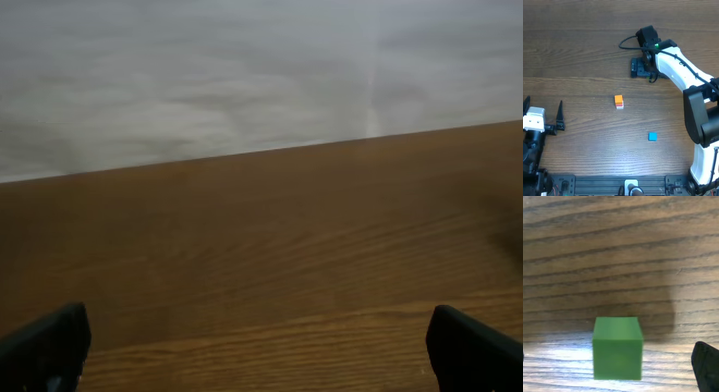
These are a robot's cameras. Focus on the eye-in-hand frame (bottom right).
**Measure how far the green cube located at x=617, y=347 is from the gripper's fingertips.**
0.4 inches

